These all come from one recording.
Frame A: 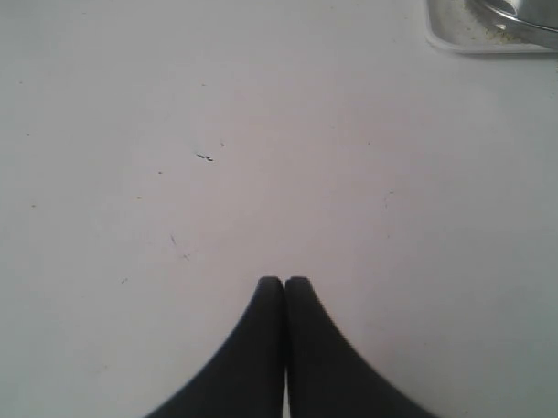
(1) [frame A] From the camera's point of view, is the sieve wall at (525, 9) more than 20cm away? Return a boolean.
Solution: True
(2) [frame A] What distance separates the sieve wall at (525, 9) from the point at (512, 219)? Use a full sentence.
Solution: A string stretched from the sieve wall at (525, 9) to the point at (512, 219) would measure 19.2cm.
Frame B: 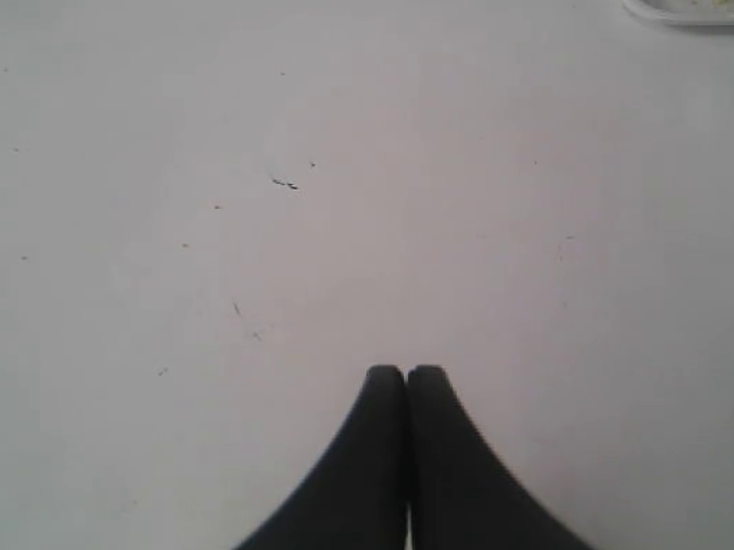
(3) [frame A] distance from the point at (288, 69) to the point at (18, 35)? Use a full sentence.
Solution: Measured in 3D, the distance from the point at (288, 69) to the point at (18, 35) is 27.8cm.
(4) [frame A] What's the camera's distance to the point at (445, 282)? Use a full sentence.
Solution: The distance between the lens and the point at (445, 282) is 23.8cm.
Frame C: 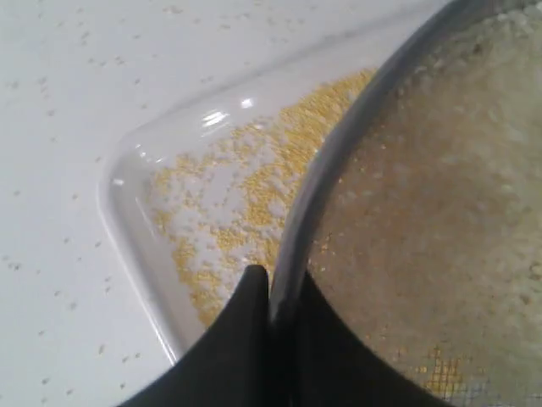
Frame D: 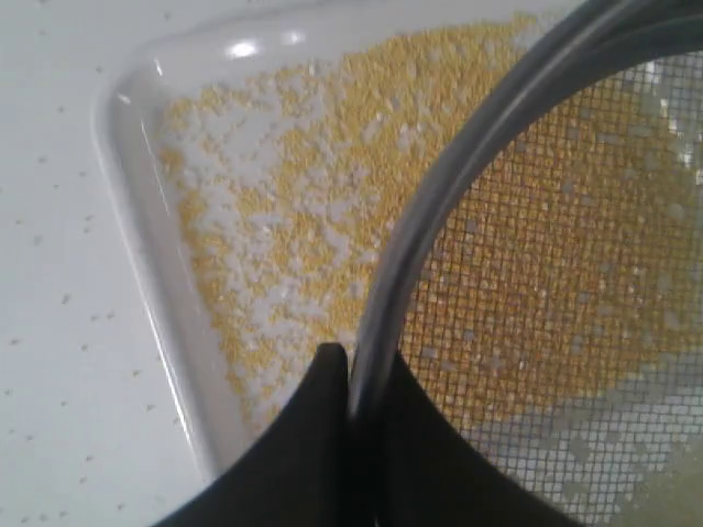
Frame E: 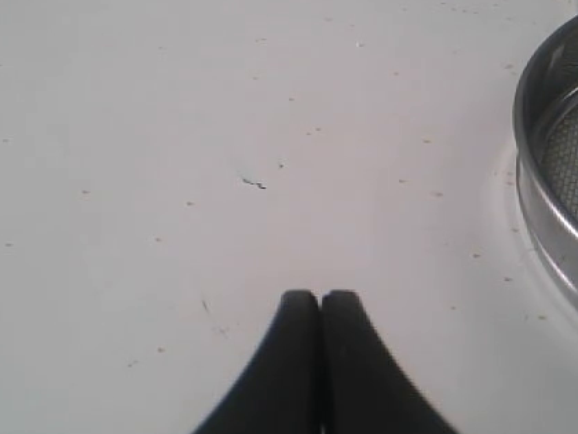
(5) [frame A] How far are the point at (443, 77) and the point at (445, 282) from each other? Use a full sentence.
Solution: The real-world distance between the point at (443, 77) and the point at (445, 282) is approximately 18.2cm.
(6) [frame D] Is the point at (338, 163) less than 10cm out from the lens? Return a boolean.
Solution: False
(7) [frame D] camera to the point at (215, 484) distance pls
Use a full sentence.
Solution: The depth of the point at (215, 484) is 6.9cm.
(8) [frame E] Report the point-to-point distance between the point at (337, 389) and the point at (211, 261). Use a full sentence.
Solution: Taking depth into account, the point at (337, 389) and the point at (211, 261) are 21.8cm apart.
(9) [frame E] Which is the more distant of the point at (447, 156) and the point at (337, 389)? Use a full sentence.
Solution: Comparing the point at (337, 389) and the point at (447, 156), the more distant object is the point at (447, 156).
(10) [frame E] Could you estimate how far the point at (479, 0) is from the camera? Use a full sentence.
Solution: The distance from the camera to the point at (479, 0) is 40.8cm.
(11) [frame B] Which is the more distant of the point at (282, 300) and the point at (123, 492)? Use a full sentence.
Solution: Of the point at (282, 300) and the point at (123, 492), the one farther from the camera is the point at (282, 300).
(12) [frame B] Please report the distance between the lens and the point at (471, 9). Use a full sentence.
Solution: The estimated depth of the point at (471, 9) from the camera is 38.1cm.
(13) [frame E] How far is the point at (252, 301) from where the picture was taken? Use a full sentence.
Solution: Relative to the camera, the point at (252, 301) sits at a depth of 28.3cm.
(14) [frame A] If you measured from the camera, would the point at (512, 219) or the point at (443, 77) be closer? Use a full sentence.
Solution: Of the point at (443, 77) and the point at (512, 219), the one nearer the lens is the point at (512, 219).
